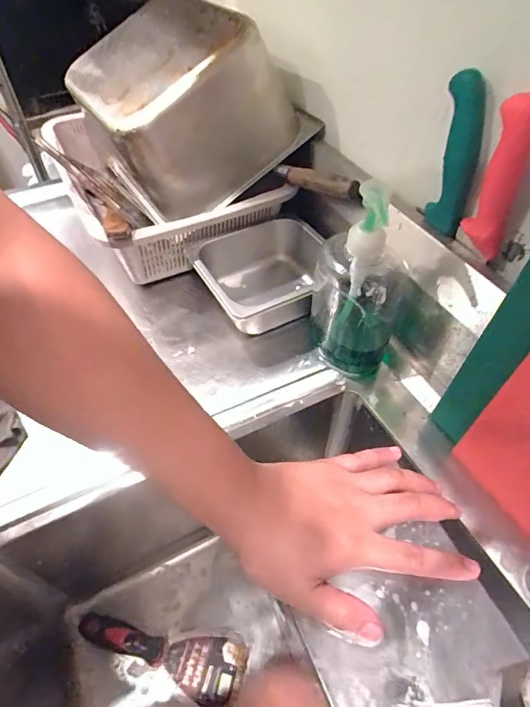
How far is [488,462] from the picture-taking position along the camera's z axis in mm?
403

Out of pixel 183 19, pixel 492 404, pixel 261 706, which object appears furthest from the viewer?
pixel 183 19

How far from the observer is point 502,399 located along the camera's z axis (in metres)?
0.38

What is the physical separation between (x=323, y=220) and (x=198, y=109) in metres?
0.20

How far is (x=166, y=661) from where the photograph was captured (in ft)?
1.68

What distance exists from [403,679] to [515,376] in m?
0.24

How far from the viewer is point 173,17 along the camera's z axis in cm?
56.6

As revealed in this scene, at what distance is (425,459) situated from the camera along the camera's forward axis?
0.45 m

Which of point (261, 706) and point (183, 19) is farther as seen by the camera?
point (183, 19)

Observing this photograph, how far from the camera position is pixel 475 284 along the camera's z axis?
417 mm

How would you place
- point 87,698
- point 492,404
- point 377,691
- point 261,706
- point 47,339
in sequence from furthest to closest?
1. point 87,698
2. point 261,706
3. point 492,404
4. point 377,691
5. point 47,339

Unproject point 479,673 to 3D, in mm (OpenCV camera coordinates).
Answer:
(145, 217, 294)

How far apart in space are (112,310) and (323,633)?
0.891 feet

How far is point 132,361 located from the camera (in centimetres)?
29.2

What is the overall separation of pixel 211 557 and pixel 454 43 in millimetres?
695

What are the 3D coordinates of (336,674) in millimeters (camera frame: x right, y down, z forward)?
(49, 219, 297)

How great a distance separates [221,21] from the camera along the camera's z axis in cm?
50.0

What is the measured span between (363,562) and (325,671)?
0.07 metres

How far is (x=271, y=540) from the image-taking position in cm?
31.1

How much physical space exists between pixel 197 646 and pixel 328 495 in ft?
1.08

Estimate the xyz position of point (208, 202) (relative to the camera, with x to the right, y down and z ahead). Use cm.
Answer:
(-7.6, -20.3, 58.5)

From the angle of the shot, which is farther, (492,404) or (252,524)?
(492,404)

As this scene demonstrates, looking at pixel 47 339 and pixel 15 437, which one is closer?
pixel 47 339
